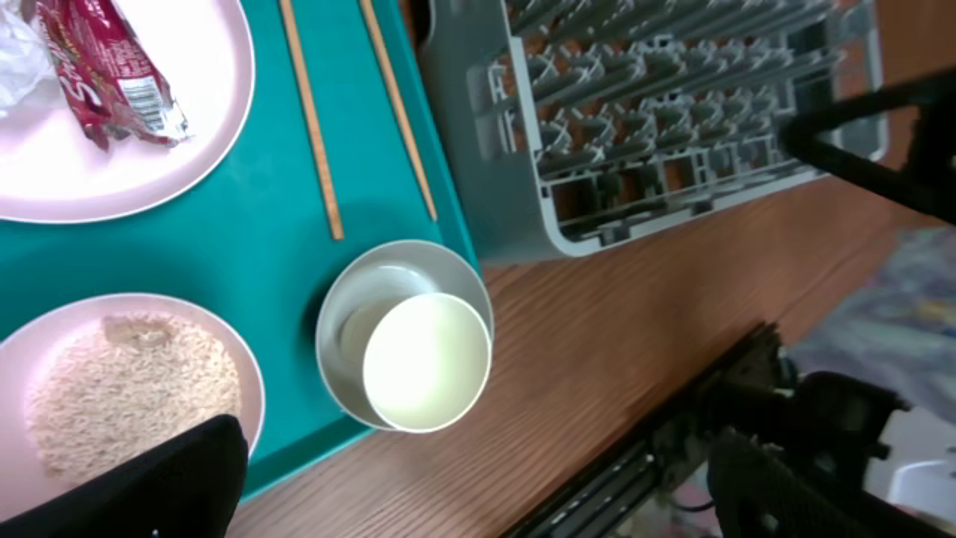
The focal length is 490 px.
Q: Out of the cup and the pinkish-white plate at (67, 184), which is farther from where the gripper's fingertips are?
A: the pinkish-white plate
Q: To back off from the teal tray at (233, 248), should the gripper slide right or left?
A: right
Q: Relative to the gripper, is the white tissue on the right or the left in this photo?
A: left
